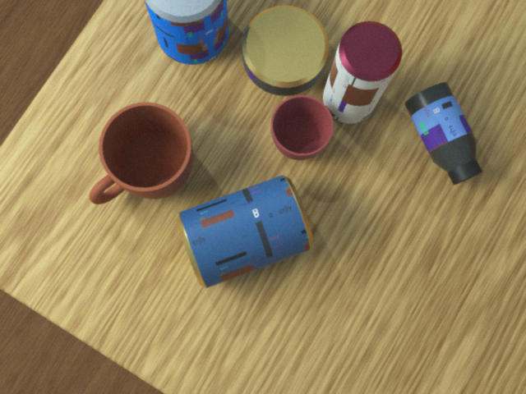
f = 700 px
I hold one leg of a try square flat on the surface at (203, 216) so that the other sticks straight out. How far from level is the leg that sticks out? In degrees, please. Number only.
54
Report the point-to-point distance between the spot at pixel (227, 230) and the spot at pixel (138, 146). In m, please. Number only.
0.148
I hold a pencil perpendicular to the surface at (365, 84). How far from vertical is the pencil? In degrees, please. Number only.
89
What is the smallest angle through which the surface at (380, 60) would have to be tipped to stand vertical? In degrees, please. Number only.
90
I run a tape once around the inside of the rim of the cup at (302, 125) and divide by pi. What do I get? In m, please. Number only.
0.055
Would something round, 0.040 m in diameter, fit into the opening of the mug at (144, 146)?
yes
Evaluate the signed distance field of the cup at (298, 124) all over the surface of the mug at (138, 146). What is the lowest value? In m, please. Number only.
0.074
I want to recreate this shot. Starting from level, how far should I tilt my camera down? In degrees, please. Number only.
80
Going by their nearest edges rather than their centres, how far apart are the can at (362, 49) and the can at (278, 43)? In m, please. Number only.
0.010
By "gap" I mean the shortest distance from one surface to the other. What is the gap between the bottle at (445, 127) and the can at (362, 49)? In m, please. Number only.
0.027
